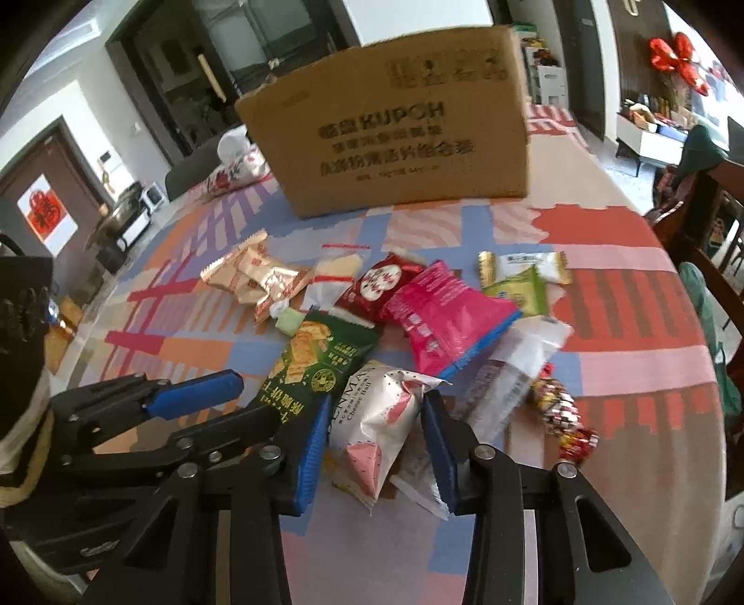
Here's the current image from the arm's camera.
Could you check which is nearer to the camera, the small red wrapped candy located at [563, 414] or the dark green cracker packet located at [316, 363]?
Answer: small red wrapped candy
